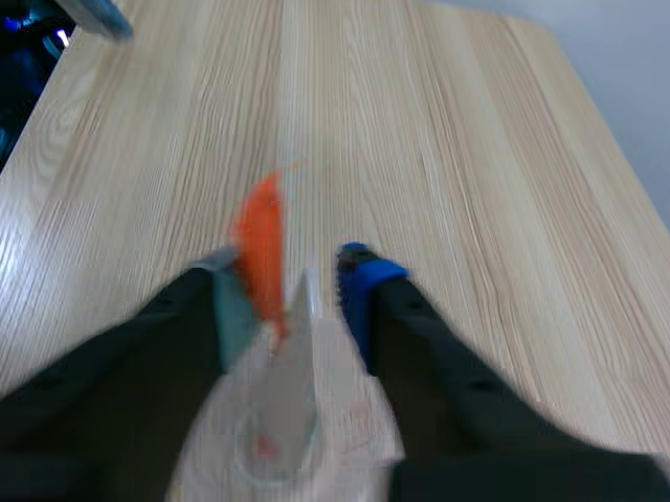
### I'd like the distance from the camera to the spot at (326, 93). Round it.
0.42m

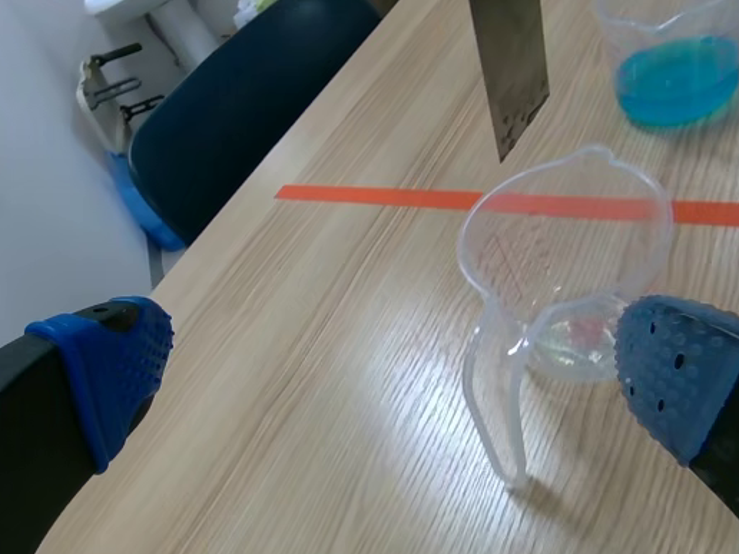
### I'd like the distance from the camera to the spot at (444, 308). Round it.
0.37m

